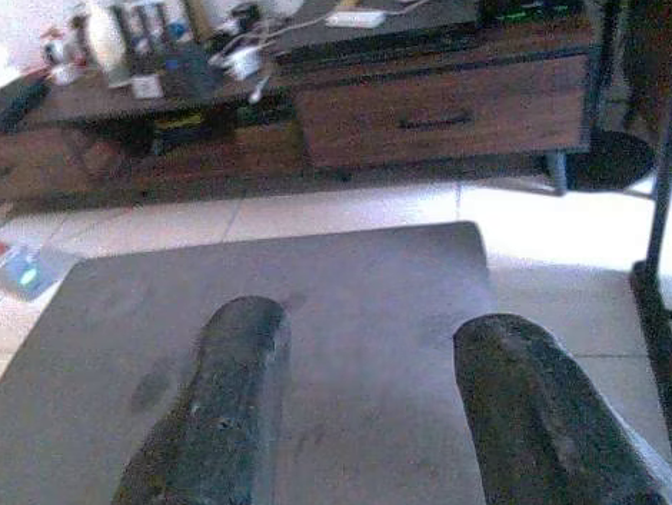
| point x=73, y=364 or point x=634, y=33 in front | point x=73, y=364 |
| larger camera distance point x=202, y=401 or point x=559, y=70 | point x=559, y=70 |
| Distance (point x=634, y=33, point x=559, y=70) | 8.2in |
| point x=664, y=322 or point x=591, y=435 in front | point x=591, y=435 |
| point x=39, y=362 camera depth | 25.6in |
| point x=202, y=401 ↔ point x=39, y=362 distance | 26.6in |
